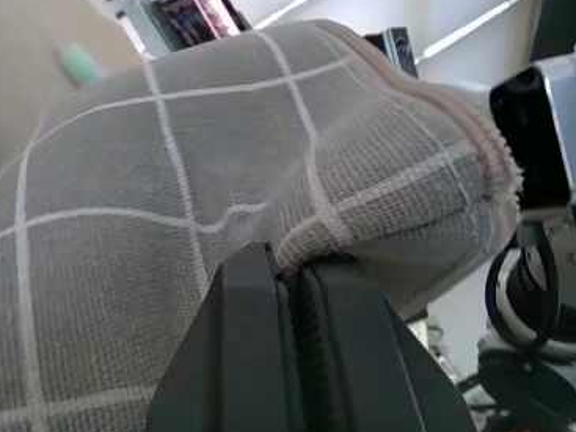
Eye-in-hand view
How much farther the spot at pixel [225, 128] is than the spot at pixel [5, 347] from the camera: 6 cm.
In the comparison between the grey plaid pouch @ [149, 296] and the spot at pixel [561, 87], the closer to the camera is the grey plaid pouch @ [149, 296].
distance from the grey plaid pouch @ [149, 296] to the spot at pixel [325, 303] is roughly 5 cm
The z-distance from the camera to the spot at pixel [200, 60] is 18 cm.
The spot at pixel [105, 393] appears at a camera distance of 10 cm.
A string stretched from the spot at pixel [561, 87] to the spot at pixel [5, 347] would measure 17 cm.
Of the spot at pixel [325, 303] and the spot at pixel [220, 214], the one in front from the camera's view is the spot at pixel [325, 303].
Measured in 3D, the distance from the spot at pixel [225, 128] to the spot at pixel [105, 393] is 8 cm.
